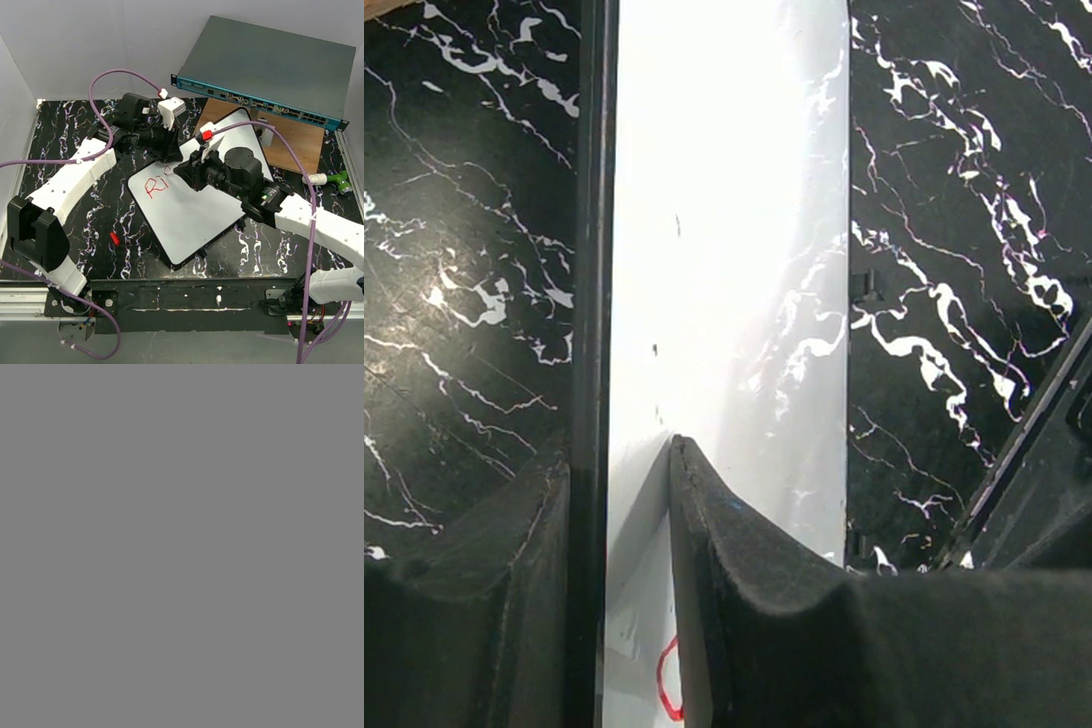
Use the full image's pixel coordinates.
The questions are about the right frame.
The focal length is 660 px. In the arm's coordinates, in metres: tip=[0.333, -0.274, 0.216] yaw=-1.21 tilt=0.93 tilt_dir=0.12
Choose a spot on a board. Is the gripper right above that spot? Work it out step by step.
Board: pixel (731, 228)
Where the gripper would land: (622, 448)
Error right in the picture: about 0.033 m
Error up in the picture: about 0.055 m
Picture right, in the arm's axes = (cos(yaw), sin(yaw)) = (cos(-1.21), sin(-1.21)) = (0.353, -0.936)
Picture up, in the arm's axes = (-sin(yaw), cos(yaw)) = (0.936, 0.353)
Move = error right * picture right + error up * picture up = 0.033 * (0.353, -0.936) + 0.055 * (0.936, 0.353) = (0.063, -0.011) m
New position = tip + move = (0.333, -0.274) + (0.063, -0.011) = (0.396, -0.285) m
Length of the move = sqrt(0.063^2 + (-0.011)^2) = 0.064 m
Lined up (within 0.02 m)? 0.064 >= 0.02, so no
